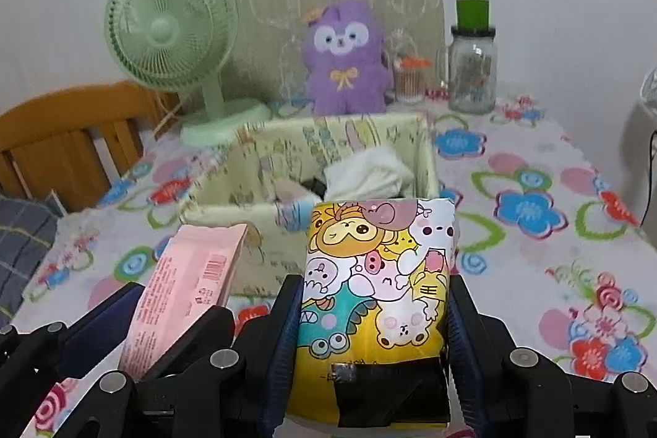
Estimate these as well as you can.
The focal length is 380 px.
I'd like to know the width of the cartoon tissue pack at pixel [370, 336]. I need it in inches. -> 1.6 inches.
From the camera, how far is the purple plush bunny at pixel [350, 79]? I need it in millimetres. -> 591 millimetres.
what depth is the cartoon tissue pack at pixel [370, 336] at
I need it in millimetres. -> 98 millimetres.
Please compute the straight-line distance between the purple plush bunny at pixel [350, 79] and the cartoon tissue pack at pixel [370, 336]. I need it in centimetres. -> 53.8 centimetres.
